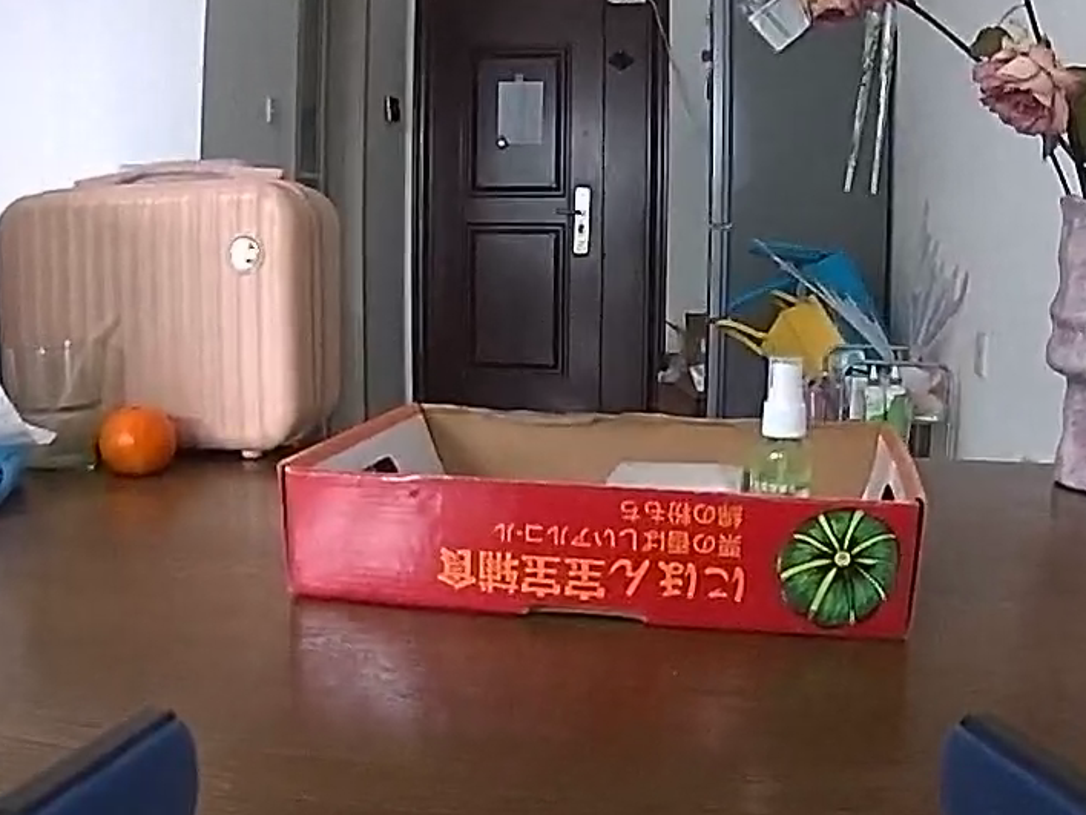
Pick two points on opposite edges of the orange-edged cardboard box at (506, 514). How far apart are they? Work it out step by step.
Real span ≈ 32.4 cm
Edge pixels: (282, 505), (920, 533)
Span in pixels = √((920 − 282)² + (533 − 505)²) = 639 px
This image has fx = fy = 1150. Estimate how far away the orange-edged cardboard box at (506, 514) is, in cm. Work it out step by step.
Depth = focal length × real span / span in pixels = 1150 × 32.4 / 639 = 58.3 cm
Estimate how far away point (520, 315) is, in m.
5.293
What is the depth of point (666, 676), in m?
0.500
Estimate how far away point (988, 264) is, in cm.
217.1
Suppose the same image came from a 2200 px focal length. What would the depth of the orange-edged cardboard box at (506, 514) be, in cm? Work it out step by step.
Depth = focal length × real span / span in pixels = 2200 × 32.4 / 639 = 111.5 cm
